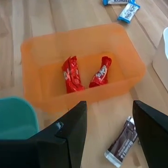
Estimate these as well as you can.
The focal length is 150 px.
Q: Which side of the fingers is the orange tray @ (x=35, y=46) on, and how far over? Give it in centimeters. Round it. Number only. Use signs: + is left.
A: +13
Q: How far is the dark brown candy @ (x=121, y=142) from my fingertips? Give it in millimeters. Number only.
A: 144
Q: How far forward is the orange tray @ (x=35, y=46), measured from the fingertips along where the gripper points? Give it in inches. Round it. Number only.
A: 7
